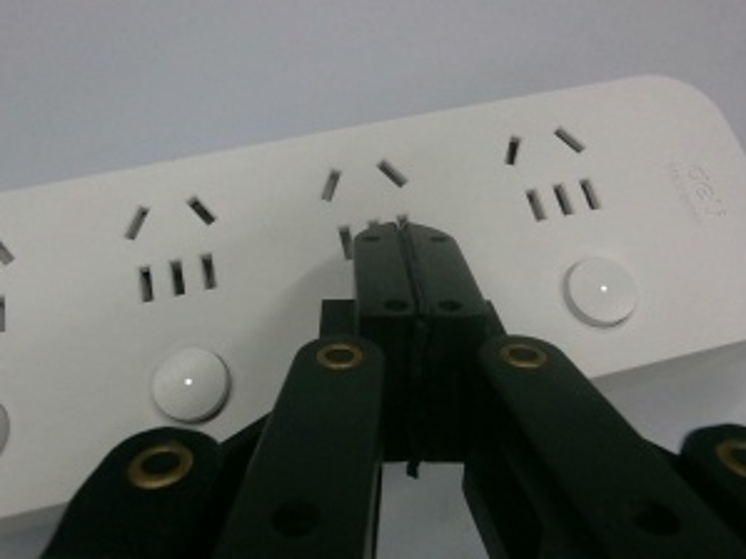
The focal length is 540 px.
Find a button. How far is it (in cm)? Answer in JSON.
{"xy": [600, 288], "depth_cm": 11.2}
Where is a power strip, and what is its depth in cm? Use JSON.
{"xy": [76, 313], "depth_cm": 10.9}
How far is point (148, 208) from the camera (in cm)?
11.7
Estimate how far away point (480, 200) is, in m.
0.119
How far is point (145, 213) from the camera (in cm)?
11.8
